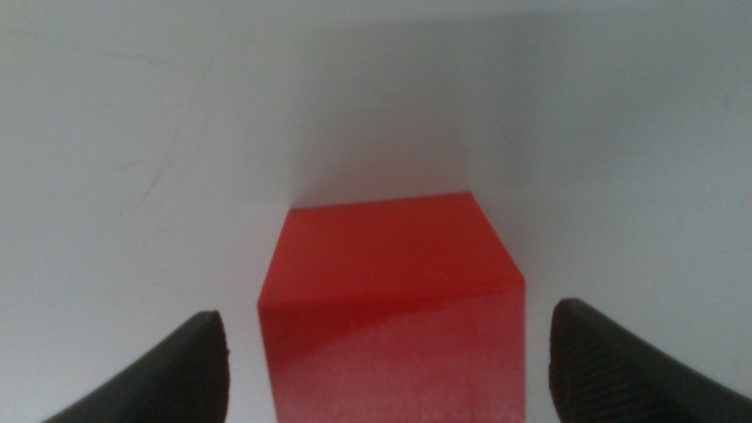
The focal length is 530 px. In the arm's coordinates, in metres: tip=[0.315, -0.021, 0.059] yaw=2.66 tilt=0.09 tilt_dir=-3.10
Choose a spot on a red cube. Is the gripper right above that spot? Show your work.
Red cube: pixel (394, 307)
Going straight down, the gripper lands at: (393, 350)
Error right in the picture ≈ -0.002 m
Error up in the picture ≈ 0.021 m
Picture right, in the arm's axes = (cos(yaw), sin(yaw)) = (cos(2.66), sin(2.66)) = (-0.886, 0.463)
Picture up, in the arm's axes = (-sin(yaw), cos(yaw)) = (-0.463, -0.886)
Move = error right · picture right + error up · picture up = -0.002 · (-0.886, 0.463) + 0.021 · (-0.463, -0.886) = (-0.008, -0.020) m
Goal = tip + move = (0.315, -0.021) + (-0.008, -0.020) = (0.307, -0.041) m
Distance to move = √((-0.008)² + (-0.020)²) = 0.022 m
Lined up (within 0.02 m)? 0.022 ≥ 0.02, so no
